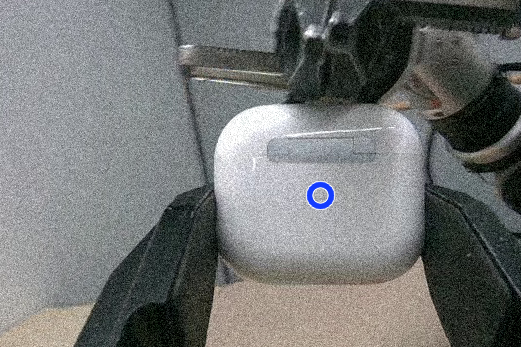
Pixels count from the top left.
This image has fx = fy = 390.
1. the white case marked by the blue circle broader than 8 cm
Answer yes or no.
no
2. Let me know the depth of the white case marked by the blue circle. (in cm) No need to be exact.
9
